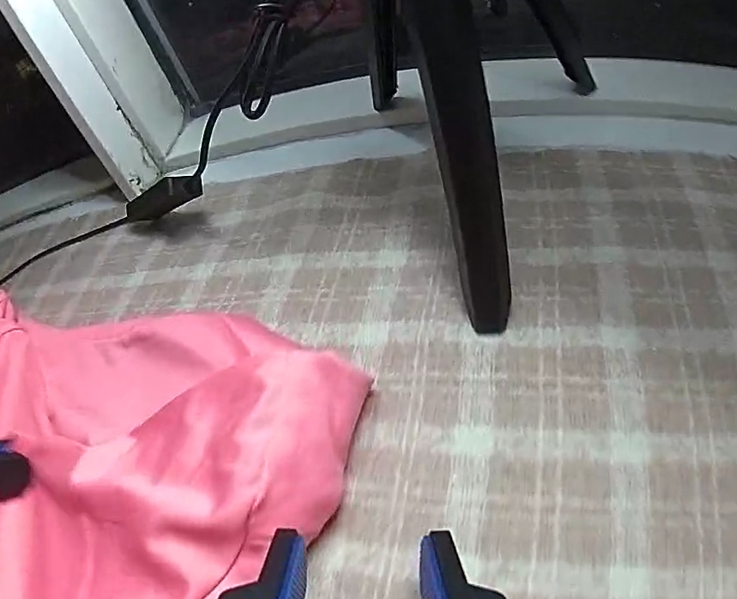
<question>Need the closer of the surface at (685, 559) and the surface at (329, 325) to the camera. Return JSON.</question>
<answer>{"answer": "surface at (685, 559)"}</answer>
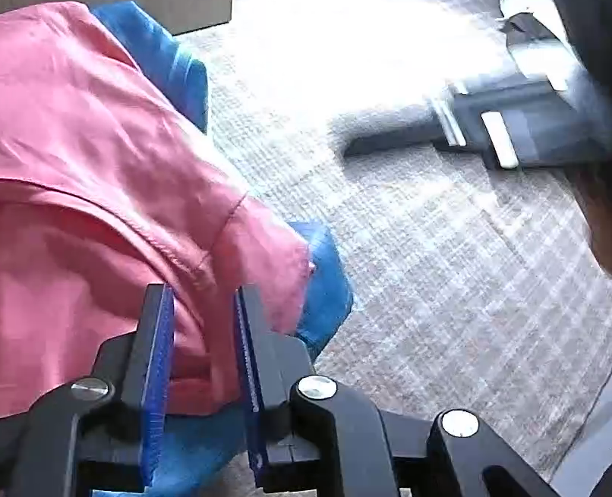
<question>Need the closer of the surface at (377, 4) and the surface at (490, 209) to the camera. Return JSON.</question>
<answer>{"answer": "surface at (490, 209)"}</answer>
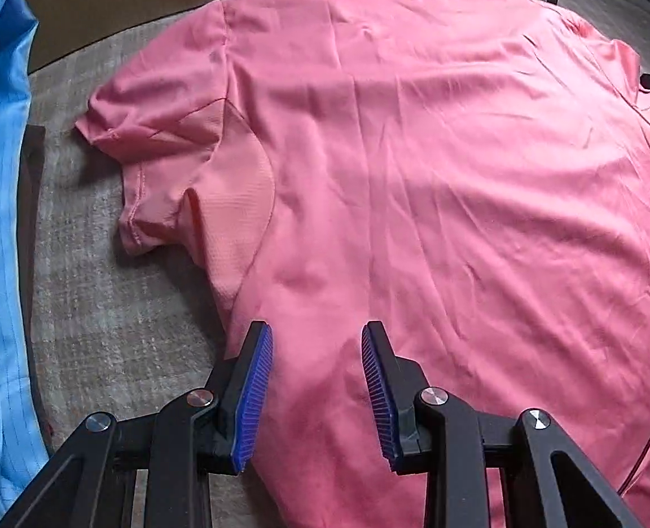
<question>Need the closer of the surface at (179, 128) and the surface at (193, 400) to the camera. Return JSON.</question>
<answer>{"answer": "surface at (193, 400)"}</answer>
